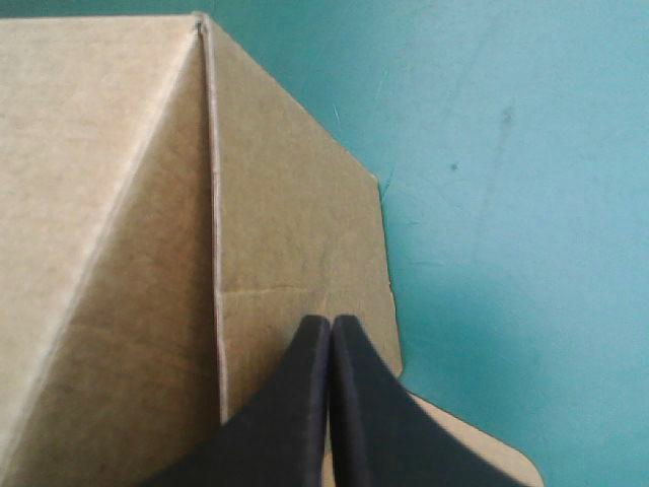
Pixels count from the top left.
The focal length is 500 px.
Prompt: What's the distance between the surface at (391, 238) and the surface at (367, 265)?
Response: 5.4 centimetres.

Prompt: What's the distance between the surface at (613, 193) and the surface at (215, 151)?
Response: 22.2 centimetres.

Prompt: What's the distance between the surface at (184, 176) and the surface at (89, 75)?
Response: 2.7 centimetres.

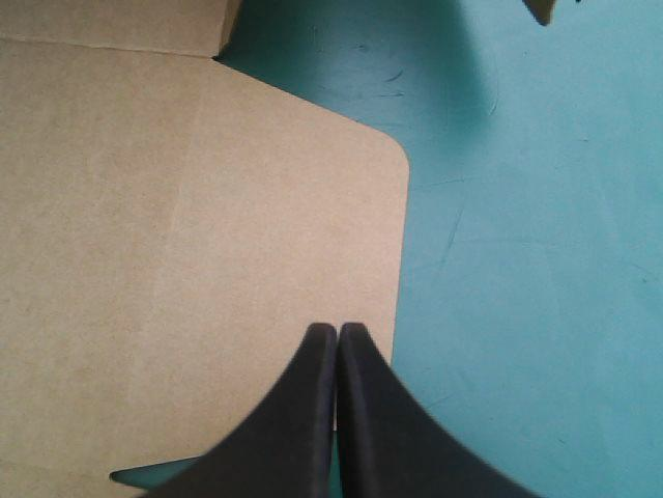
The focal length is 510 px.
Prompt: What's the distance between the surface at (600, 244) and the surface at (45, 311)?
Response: 21.8 centimetres.

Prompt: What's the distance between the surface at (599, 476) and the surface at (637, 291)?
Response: 7.0 centimetres.

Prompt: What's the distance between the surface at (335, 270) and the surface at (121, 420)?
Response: 9.4 centimetres.

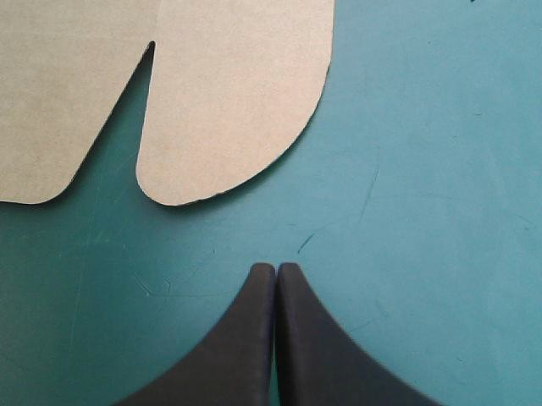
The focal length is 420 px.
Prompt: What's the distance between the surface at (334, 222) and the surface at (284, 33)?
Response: 11.1 centimetres.

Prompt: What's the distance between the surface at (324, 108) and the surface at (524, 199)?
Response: 10.8 centimetres.

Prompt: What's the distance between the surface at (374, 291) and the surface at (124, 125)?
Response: 15.3 centimetres.

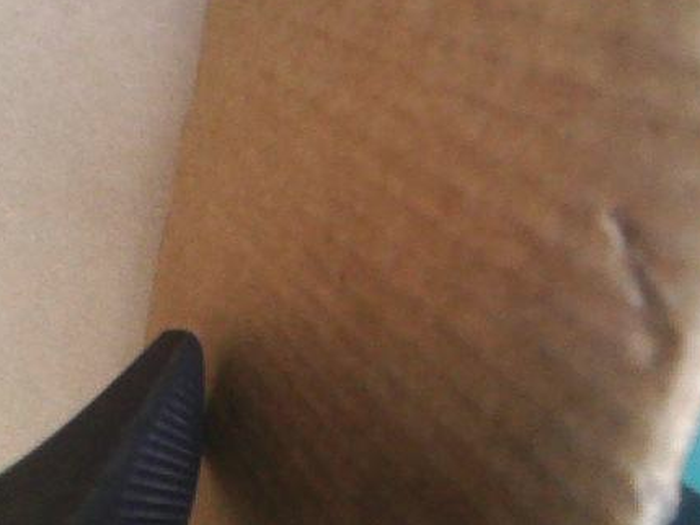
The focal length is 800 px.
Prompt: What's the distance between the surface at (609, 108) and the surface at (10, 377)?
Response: 15.2 centimetres.

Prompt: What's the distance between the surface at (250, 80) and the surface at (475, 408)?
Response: 6.9 centimetres.

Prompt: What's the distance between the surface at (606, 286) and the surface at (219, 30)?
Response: 9.6 centimetres.

